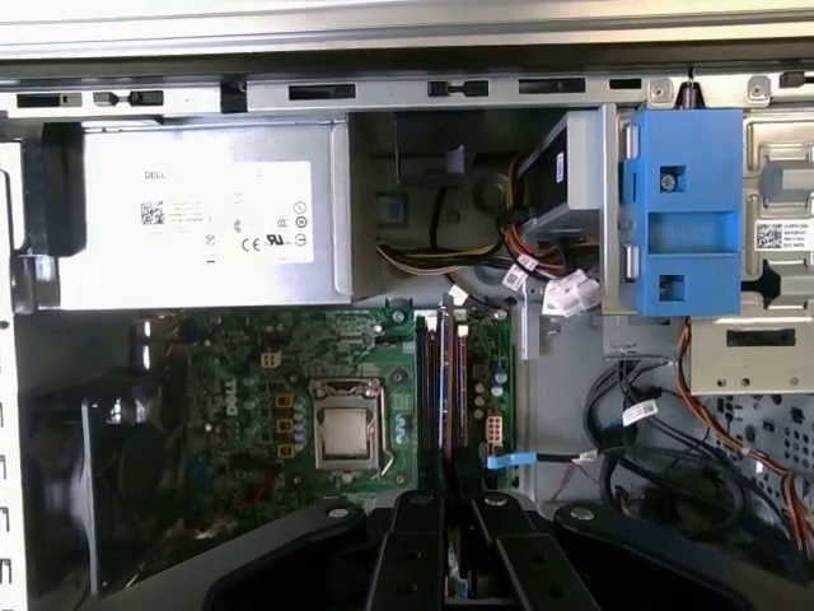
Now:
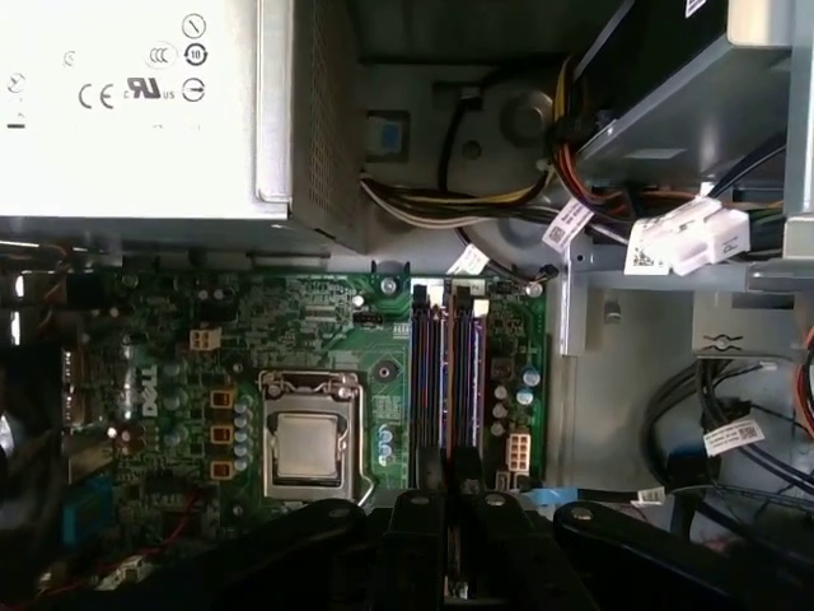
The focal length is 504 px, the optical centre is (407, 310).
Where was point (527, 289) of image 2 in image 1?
[495, 315]
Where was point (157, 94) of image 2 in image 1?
[281, 243]
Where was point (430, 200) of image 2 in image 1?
[425, 256]
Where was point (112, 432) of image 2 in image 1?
[208, 427]
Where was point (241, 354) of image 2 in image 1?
[295, 368]
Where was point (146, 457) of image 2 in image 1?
[231, 444]
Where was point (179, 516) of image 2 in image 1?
[258, 485]
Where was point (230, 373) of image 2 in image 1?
[288, 382]
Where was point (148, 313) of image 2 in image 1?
[228, 342]
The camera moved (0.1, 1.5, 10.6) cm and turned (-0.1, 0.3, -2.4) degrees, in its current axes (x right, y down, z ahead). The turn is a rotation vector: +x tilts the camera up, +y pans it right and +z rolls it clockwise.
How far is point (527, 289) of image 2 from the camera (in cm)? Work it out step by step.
In image 1: (495, 315)
Lens distortion: small
With the camera's turn undone = (495, 315) rotated by (0.1, -0.3, 2.4) degrees = (492, 318)
Parallax in x = 492 - 527 = -35 px
Pixels from centre = 492 - 407 = 85 px
Depth = (focal length × move right - pixels from centre × move ahead) / parallax = (504 × 0.1 - 85 × 10.6) / (-35) = (50.4 - 901) / (-35) = -850.6 / (-35) = 24.3 cm
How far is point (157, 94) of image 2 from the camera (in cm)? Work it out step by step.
In image 1: (281, 243)
Lens distortion: small
With the camera's turn undone = (281, 243) rotated by (0.1, -0.3, 2.4) degrees = (281, 237)
Parallax in y = 237 - 94 = 143 px
Pixels from centre = 237 - 310 = -73 px
Depth = (focal length × move down - pixels from centre × move ahead) / parallax = (504 × 1.5 - (-73) × 10.6) / 143 = (756 - (-773.8)) / 143 = 1529.8 / 143 = 10.7 cm
